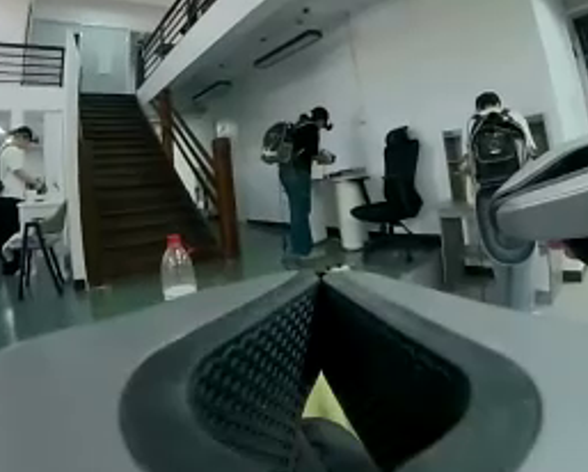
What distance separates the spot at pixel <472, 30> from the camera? about 2.24 m
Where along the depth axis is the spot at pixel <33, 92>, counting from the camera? about 5.06 m
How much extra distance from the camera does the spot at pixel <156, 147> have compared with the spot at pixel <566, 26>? about 2.38 m
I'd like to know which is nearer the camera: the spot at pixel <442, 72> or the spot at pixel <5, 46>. the spot at pixel <442, 72>
